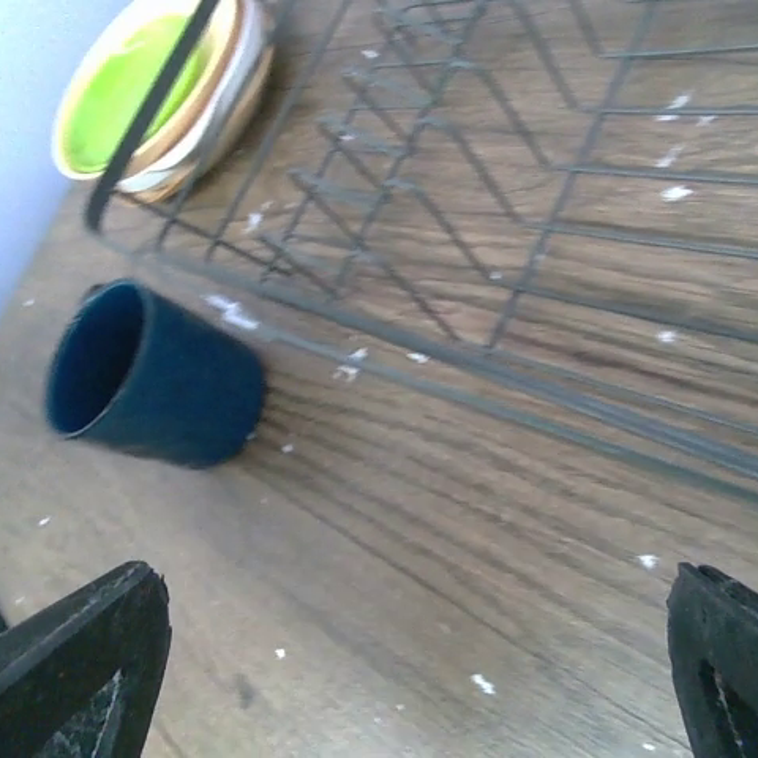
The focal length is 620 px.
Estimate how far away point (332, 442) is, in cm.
31.8
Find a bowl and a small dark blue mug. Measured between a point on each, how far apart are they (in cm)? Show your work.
Bowl: pixel (112, 79), depth ≈ 53.8 cm
Small dark blue mug: pixel (147, 382), depth ≈ 29.3 cm
Offset across the image ≈ 29.9 cm
Depth offset = 53.8 - 29.3 = 24.5 cm
Total distance = √(offset across the image² + depth offset²) = √(29.9² + 24.5²) = 38.7 cm
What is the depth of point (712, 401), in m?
0.223
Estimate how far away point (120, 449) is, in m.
0.314
